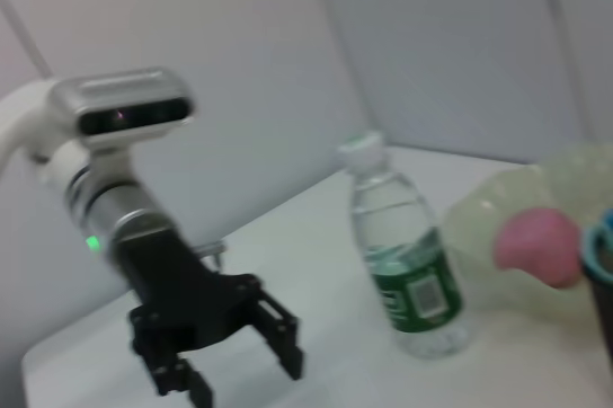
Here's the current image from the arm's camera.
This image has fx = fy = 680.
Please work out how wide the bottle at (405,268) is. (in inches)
Approx. 2.3 in
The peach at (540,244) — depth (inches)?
Approx. 20.3 in
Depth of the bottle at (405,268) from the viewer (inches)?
Approx. 19.3 in
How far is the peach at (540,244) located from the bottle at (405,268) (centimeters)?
Approx. 11.0 cm
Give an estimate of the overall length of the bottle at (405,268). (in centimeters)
Approx. 17.9 cm
